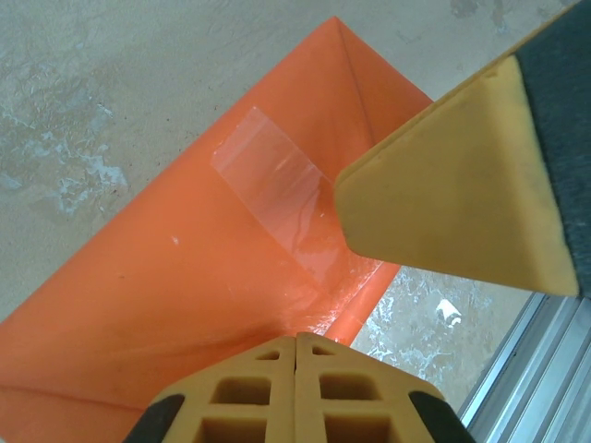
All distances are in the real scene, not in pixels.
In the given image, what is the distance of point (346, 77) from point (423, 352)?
237 millimetres

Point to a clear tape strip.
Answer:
[269, 180]

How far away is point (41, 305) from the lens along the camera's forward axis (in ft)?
0.265

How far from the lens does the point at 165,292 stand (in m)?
0.083

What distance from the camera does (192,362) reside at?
82mm

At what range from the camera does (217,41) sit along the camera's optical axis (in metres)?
0.267

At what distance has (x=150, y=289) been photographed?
0.083 meters

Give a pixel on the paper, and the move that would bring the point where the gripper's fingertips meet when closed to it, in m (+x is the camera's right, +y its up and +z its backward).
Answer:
[167, 278], offset (-0.030, 0.020, 0.010)

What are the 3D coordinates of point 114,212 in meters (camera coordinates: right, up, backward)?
(-0.112, 0.004, -0.225)

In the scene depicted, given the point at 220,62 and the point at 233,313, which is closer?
the point at 233,313

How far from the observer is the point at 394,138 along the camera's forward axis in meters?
0.066

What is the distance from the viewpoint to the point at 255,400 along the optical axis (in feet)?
0.240

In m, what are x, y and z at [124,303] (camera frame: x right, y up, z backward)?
(-0.038, -0.019, -0.081)

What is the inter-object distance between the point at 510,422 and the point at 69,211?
14.50 inches

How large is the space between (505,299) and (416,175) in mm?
315

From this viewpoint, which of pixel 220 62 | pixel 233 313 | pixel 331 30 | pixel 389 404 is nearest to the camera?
pixel 389 404

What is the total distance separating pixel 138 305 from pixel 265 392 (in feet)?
0.114

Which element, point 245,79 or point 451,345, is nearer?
point 245,79

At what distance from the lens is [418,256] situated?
65 mm
